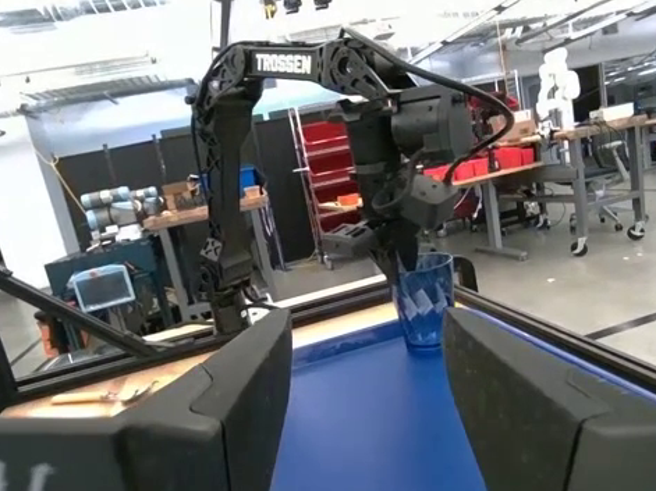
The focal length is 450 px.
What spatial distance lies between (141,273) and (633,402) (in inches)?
105.11

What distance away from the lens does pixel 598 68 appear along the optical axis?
202.87 inches

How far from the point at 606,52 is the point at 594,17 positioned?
1.405 ft

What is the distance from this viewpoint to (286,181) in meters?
3.990

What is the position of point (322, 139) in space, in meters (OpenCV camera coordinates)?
(-0.052, -0.929, 3.964)

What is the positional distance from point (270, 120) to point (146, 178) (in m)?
1.160

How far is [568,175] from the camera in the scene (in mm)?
3476

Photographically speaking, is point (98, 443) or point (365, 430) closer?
point (98, 443)

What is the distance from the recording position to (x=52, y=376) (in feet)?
2.274

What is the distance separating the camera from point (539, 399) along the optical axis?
6.6 cm

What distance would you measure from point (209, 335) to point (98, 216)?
6.470ft

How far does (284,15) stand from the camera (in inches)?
181.95

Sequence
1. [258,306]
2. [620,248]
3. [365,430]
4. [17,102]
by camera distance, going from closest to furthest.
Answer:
[365,430] < [258,306] < [620,248] < [17,102]

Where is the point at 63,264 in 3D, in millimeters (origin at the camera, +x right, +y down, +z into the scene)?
(-1386, 102, 2319)

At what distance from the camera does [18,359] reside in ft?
10.451

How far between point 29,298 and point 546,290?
2.932 m

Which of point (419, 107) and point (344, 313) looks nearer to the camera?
point (419, 107)

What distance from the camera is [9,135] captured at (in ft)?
14.174

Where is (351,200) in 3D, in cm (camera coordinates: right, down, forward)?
(18.5, -35.3, 358.0)

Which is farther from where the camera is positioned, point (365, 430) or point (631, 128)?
point (631, 128)

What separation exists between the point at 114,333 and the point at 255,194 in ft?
6.683

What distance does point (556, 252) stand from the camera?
3.611 m

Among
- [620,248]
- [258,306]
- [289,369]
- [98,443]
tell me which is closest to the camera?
[98,443]
